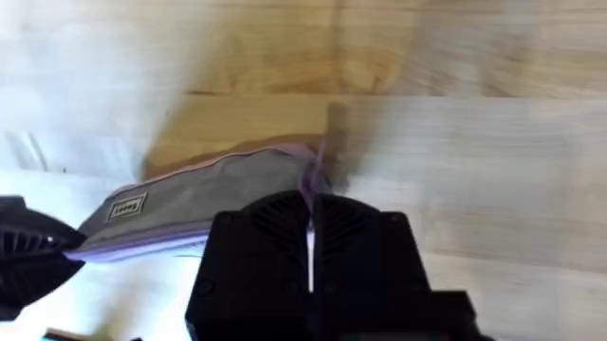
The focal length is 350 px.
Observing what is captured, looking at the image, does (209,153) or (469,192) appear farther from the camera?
(209,153)

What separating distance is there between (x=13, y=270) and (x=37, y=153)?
158mm

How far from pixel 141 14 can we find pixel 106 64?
6.1 centimetres

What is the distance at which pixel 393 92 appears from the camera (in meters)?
0.256

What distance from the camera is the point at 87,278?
453 mm

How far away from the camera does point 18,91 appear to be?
0.342 m

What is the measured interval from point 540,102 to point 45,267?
38.8cm

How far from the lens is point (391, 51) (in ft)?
0.799

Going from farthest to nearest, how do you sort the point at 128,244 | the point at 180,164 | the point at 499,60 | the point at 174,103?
the point at 180,164, the point at 174,103, the point at 128,244, the point at 499,60

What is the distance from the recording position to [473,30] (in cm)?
22.6

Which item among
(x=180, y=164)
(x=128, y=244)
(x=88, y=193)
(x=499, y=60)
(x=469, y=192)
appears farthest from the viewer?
(x=88, y=193)

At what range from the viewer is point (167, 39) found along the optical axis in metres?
0.281

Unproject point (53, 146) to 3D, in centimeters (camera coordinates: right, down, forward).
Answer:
(-26.6, -2.0, 36.3)

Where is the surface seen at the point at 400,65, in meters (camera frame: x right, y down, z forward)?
(0.066, -0.071, 0.246)

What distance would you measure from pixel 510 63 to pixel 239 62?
0.636 feet

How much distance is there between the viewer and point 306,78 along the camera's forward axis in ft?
0.875

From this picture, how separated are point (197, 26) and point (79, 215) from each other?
0.910 ft

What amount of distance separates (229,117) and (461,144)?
0.187 metres

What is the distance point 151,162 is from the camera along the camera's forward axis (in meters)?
0.340

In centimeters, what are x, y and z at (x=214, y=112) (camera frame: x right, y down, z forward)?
(-8.0, -4.6, 29.9)

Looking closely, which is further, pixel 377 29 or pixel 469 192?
pixel 469 192

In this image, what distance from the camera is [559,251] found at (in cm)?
27.8
